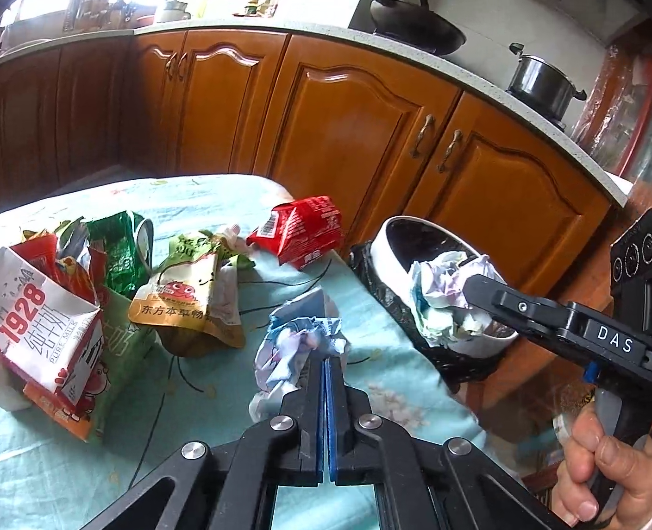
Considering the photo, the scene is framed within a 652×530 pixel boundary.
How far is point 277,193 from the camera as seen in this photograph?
1.181 feet

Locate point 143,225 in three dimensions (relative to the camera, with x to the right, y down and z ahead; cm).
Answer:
(-12.9, -3.1, 17.4)

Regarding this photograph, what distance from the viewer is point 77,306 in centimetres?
9.5

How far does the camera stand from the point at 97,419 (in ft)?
0.318

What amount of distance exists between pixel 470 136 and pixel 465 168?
79mm

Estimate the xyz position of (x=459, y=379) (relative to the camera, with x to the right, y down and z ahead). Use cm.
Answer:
(13.3, 11.0, 24.8)

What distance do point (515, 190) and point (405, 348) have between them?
55.5 cm

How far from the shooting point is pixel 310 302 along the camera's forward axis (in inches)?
6.19

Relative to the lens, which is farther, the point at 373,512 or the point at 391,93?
the point at 391,93

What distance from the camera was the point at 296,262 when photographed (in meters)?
0.251

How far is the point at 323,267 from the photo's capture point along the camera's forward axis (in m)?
0.273

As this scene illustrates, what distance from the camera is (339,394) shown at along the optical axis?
9.0cm

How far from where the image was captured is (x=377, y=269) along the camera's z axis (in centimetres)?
28.2

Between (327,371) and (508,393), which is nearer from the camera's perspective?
(327,371)

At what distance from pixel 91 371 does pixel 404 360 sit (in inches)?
8.49

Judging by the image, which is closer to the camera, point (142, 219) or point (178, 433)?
point (178, 433)

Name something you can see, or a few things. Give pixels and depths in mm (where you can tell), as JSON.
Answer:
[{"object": "turquoise flower-print cloth", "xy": [65, 462]}, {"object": "crumpled green foil packet", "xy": [120, 254], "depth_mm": 168}, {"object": "yellow-green snack pouch", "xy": [190, 295], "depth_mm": 163}, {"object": "crumpled blue-and-white paper ball", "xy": [296, 346], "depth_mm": 132}, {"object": "red carton", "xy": [305, 235], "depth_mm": 243}]

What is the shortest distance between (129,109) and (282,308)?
1.384 meters
